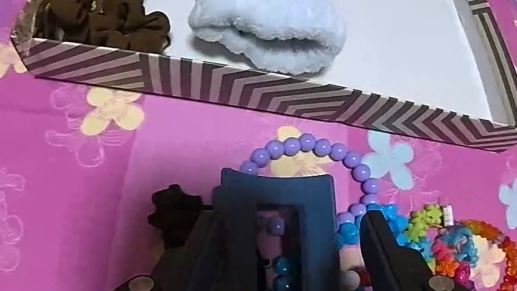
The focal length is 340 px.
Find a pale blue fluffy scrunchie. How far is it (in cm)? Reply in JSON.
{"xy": [266, 19], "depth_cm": 16.7}
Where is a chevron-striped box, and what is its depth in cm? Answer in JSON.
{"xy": [238, 85], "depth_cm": 16.2}
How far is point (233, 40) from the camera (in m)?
0.176
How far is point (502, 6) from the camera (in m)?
0.349
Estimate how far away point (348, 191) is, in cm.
18.3
